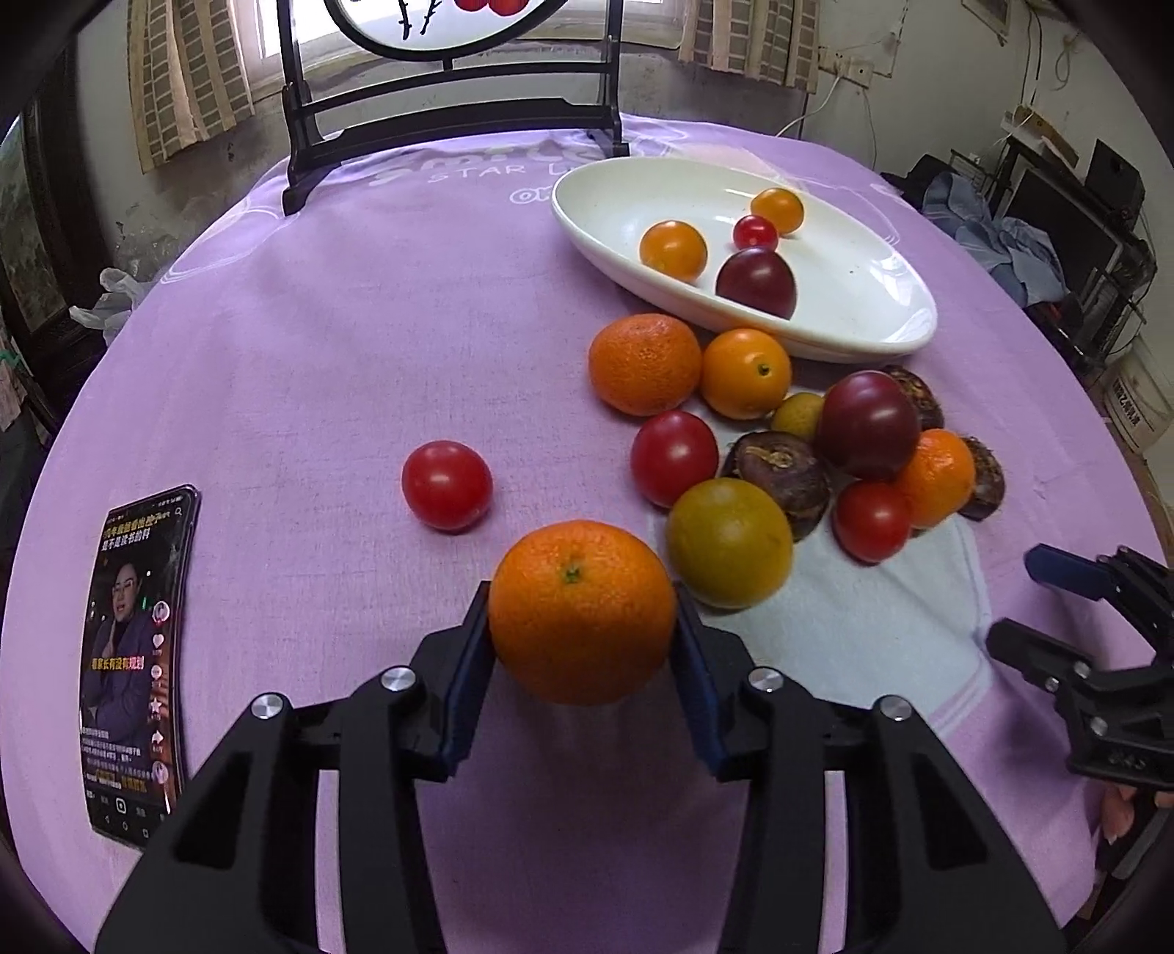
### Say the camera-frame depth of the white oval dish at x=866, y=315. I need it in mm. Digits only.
232

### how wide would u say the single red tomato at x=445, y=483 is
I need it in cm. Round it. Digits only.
3

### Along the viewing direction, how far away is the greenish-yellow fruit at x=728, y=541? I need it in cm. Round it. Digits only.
11

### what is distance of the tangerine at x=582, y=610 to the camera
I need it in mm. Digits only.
89

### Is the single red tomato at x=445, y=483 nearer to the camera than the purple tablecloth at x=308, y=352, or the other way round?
single red tomato

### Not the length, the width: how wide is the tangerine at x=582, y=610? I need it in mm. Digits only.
42

